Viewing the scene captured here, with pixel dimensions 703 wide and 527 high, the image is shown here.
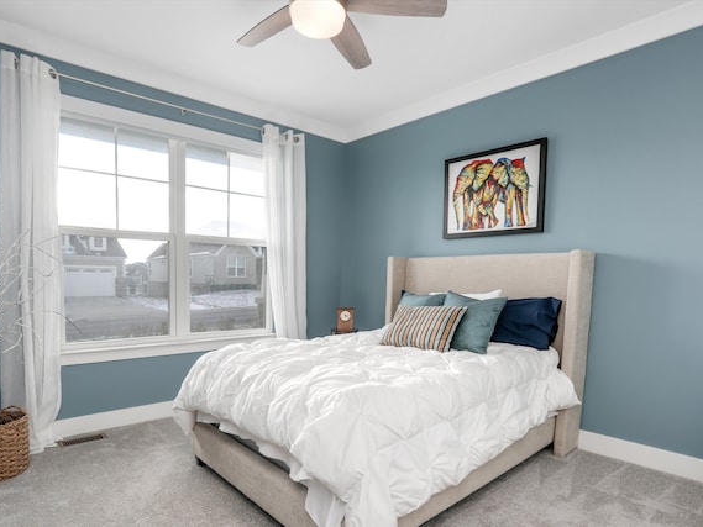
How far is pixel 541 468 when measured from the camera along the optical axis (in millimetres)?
2469

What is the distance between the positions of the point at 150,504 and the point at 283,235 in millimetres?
2482

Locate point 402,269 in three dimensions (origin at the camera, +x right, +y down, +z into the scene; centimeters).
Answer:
(47, 6, 383)

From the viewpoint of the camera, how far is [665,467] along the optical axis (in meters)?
2.45

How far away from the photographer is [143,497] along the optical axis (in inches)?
83.2

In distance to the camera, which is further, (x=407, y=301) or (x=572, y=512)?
(x=407, y=301)

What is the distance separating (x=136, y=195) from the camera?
3.33 m

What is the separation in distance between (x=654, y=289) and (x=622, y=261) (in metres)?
0.24

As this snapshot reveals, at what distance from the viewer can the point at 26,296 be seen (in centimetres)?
266

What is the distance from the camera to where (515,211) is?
316 centimetres

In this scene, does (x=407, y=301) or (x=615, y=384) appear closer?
(x=615, y=384)

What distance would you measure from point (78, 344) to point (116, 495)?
4.39 feet

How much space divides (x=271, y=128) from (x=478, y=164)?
1931 millimetres

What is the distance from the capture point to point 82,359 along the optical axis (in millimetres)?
2977

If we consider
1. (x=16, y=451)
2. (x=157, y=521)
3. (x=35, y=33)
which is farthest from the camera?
(x=35, y=33)

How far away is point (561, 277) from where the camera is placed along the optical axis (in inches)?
110

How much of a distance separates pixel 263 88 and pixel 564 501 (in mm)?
3602

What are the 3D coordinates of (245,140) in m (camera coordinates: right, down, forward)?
(-0.99, -1.16, 3.84)

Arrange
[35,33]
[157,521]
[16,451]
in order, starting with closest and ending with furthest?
[157,521]
[16,451]
[35,33]

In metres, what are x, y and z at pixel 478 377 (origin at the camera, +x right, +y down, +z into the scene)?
(0.63, 0.57, 2.06)

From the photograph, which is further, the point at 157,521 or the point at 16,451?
the point at 16,451

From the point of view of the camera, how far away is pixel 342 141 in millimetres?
4628

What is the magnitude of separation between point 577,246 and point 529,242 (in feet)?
1.12
